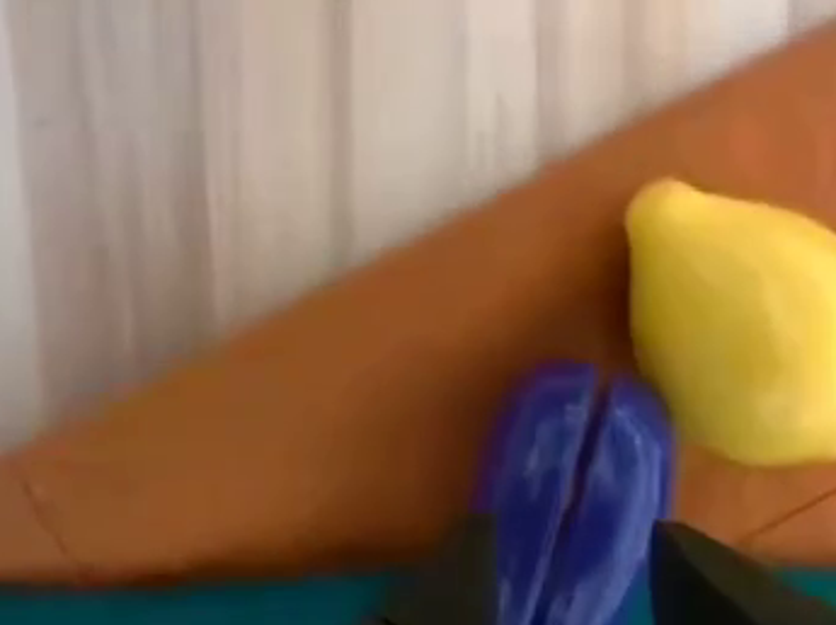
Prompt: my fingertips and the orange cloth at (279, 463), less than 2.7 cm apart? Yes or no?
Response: No

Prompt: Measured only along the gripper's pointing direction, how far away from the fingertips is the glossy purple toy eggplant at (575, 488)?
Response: Approx. 0.9 in

